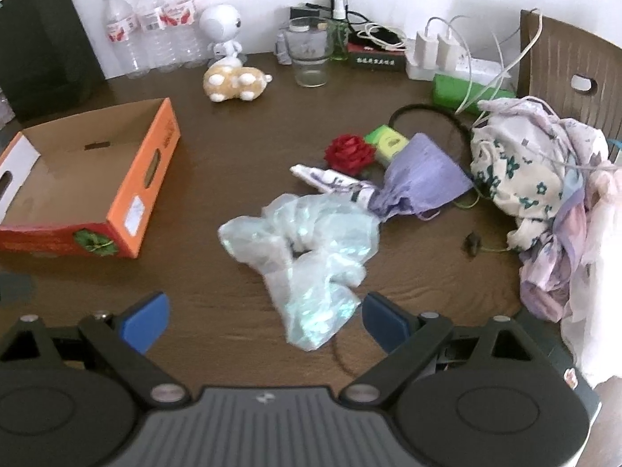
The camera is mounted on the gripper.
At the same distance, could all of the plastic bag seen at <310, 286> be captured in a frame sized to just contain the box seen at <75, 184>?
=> yes
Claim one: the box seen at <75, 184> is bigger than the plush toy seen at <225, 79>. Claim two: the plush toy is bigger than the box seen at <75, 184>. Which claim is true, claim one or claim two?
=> claim one
